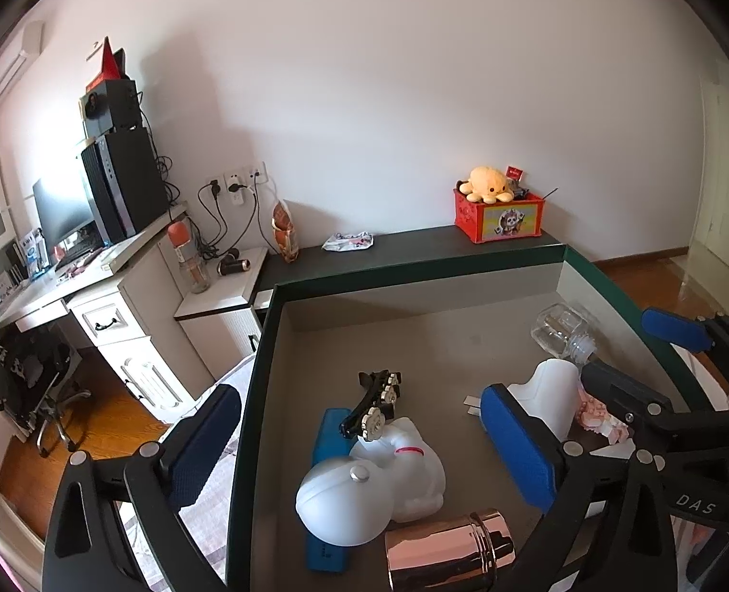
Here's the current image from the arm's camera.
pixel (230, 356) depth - 98 cm
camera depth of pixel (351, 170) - 104 cm
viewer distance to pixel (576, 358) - 18 cm
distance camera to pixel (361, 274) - 24 cm
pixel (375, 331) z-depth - 25 cm
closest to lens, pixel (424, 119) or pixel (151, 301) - pixel (151, 301)
